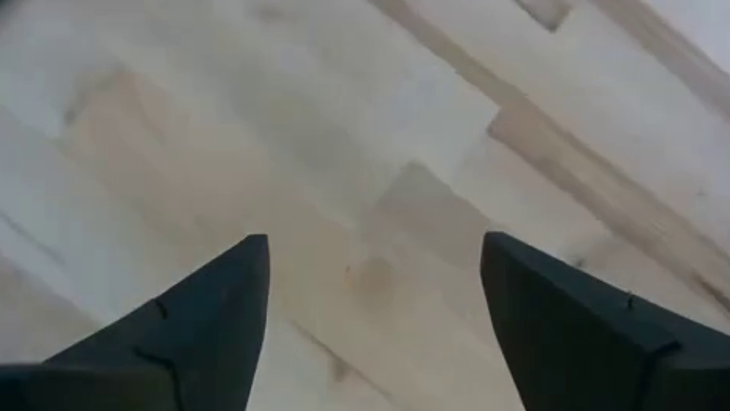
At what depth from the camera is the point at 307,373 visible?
0.22 metres

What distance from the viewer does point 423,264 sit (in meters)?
0.23

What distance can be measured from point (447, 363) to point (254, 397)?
0.09 m

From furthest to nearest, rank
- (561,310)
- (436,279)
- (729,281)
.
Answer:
(729,281) > (436,279) > (561,310)

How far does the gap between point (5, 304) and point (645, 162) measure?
29.2cm

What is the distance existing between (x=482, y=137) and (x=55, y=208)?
187mm

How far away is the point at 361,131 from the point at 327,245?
0.173 feet

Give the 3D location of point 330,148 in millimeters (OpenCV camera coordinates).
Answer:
(-15, -25, 221)

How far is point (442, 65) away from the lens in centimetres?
22.9

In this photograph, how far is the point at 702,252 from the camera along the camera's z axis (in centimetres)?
25.5

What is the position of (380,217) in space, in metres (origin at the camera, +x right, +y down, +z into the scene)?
(0.007, 0.005, 0.225)

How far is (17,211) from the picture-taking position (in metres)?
0.20

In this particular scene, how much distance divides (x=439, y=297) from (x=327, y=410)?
0.07m

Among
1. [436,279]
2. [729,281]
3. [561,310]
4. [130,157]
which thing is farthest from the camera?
[729,281]

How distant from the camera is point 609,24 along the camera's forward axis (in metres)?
0.24

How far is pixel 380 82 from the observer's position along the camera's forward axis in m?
0.22

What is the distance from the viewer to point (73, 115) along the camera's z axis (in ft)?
0.66

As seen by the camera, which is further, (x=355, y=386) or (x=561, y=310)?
(x=355, y=386)

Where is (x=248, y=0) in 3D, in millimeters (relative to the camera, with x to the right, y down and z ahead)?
(-51, -89, 213)

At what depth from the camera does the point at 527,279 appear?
8.8 centimetres

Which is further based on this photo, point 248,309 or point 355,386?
point 355,386

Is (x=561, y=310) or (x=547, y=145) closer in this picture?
(x=561, y=310)

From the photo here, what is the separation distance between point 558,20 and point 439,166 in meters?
0.09
